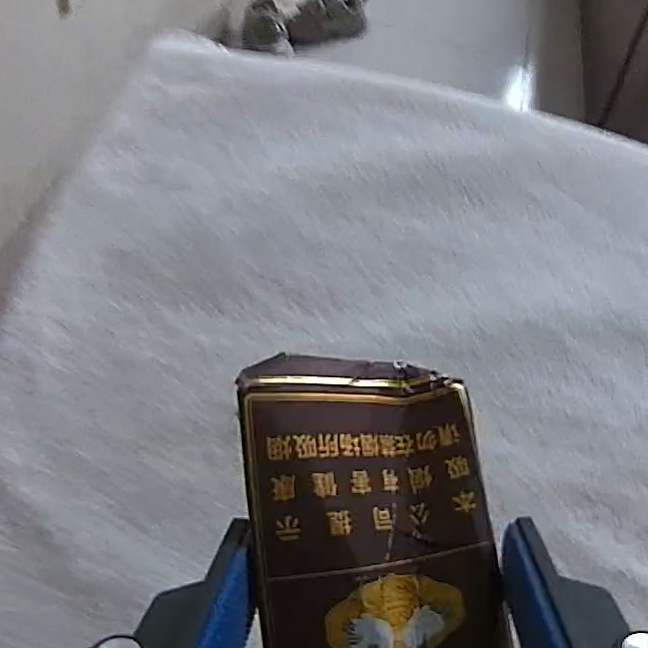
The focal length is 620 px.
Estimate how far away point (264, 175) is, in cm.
27.0
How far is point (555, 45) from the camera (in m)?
1.251
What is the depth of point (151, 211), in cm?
24.9
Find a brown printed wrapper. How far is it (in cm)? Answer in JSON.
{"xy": [363, 475], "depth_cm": 11.9}
